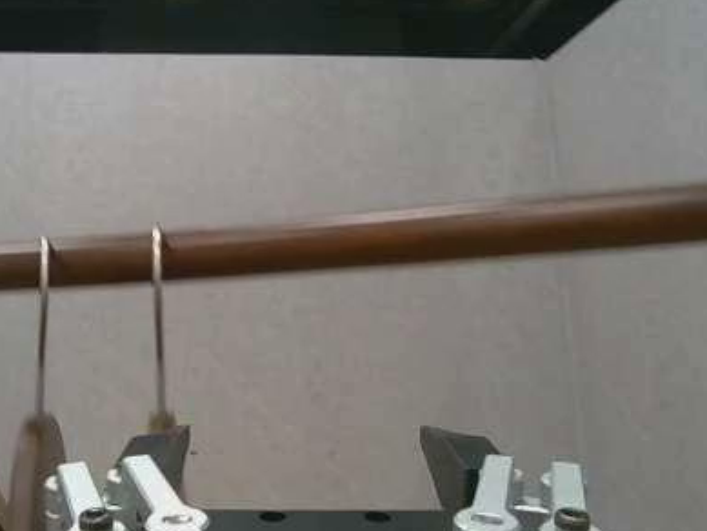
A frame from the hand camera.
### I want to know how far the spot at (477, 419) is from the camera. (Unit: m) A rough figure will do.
1.9 meters.

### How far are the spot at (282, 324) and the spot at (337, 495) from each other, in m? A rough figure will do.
0.5 meters.

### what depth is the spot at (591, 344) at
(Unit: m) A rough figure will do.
1.9 meters.

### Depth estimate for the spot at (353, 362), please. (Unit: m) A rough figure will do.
1.9 meters.

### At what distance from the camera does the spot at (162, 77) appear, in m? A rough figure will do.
1.9 meters.

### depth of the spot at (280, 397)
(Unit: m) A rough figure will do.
1.8 meters.

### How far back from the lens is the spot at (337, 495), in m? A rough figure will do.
1.8 meters.

